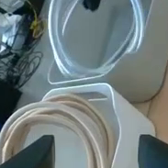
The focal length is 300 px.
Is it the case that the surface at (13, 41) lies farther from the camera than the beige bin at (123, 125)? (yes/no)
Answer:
yes
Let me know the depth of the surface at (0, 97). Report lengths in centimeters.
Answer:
264.6 cm
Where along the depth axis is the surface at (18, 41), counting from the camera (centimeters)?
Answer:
322.7 cm
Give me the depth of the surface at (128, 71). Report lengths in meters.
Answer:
0.325 m
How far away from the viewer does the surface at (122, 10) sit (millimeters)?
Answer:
485 mm
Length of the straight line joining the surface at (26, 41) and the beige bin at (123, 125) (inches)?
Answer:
120.8 in
